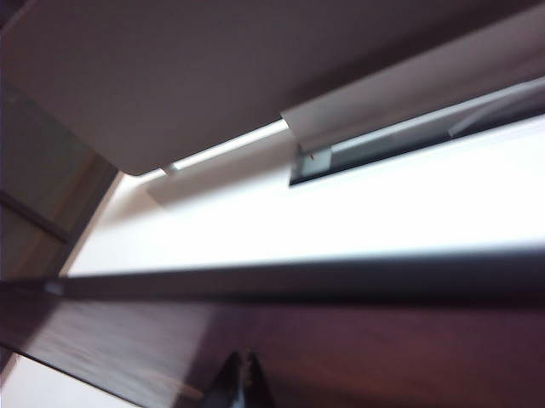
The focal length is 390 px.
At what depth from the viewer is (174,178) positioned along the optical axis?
2.585 feet

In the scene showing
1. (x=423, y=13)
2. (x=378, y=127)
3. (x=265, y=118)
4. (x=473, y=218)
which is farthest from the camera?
(x=265, y=118)

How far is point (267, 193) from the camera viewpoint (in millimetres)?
565

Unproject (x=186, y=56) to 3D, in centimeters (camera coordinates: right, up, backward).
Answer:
(-12.5, 20.2, -53.6)

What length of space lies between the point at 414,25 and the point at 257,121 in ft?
0.85

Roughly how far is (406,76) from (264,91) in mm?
195

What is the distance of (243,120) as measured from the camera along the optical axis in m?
0.61

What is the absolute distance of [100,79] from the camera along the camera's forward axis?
0.60 meters

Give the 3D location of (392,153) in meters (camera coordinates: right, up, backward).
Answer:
(0.138, 0.060, -0.468)

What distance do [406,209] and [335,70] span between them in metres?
0.21

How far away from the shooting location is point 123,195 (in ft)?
2.91

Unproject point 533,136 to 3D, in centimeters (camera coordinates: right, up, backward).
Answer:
(24.4, 6.3, -37.1)

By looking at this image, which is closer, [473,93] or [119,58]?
[473,93]

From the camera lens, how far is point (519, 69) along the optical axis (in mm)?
426

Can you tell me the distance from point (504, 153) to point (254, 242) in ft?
0.99

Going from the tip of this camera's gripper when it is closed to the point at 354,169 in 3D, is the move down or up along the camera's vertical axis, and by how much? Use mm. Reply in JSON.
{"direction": "up", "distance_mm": 79}

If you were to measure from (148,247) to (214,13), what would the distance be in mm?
395

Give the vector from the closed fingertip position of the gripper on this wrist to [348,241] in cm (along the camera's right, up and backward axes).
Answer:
(8.7, -0.5, -32.6)

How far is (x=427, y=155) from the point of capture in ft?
1.42

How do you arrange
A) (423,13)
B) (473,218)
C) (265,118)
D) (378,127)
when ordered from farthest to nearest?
(265,118), (378,127), (423,13), (473,218)

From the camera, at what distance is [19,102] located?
2.40m

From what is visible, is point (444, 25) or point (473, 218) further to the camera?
point (444, 25)

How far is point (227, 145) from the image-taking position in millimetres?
741

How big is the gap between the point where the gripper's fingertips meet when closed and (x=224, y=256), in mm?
443

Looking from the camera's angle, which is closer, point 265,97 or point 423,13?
point 423,13

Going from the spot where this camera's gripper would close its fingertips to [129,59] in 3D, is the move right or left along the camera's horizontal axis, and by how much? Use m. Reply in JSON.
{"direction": "left", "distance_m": 0.205}

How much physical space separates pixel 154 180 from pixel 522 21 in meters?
0.70
